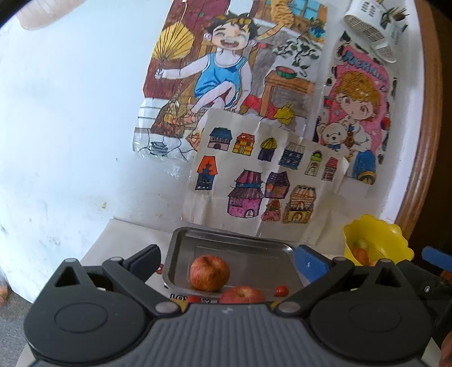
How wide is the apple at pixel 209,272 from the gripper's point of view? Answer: Just about 66 mm.
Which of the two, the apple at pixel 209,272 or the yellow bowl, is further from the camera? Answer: The yellow bowl is deeper.
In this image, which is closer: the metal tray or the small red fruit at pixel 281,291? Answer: It looks like the small red fruit is nearer.
